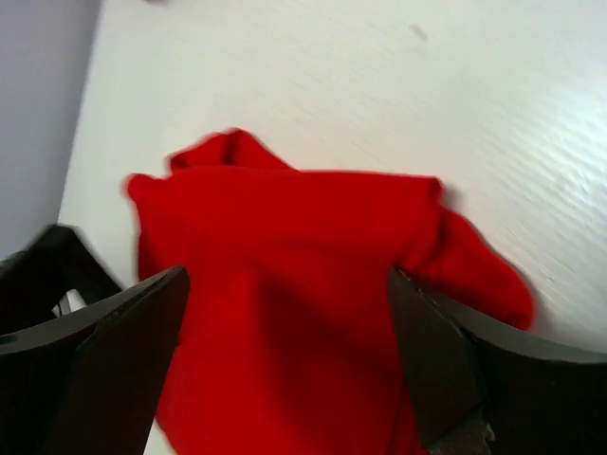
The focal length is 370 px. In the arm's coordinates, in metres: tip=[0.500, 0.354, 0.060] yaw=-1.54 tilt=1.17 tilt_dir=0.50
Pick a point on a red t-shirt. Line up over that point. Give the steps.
Red t-shirt: pixel (285, 284)
Where the gripper would land: (320, 273)
Gap right in the picture ≈ -0.022 m
Gap up in the picture ≈ -0.005 m
Picture right, in the arm's axes = (cos(yaw), sin(yaw)) = (cos(-1.54), sin(-1.54)) = (0.031, -1.000)
Picture up, in the arm's axes = (-sin(yaw), cos(yaw)) = (1.000, 0.031)
Move = gap right * picture right + gap up * picture up = -0.022 * (0.031, -1.000) + (-0.005) * (1.000, 0.031) = (-0.006, 0.022) m
Target = tip + move = (0.500, 0.354) + (-0.006, 0.022) = (0.494, 0.376) m
Distance to move = sqrt((-0.006)^2 + 0.022^2) = 0.023 m
Lined up already (within 0.02 m)? 0.023 >= 0.02, so no
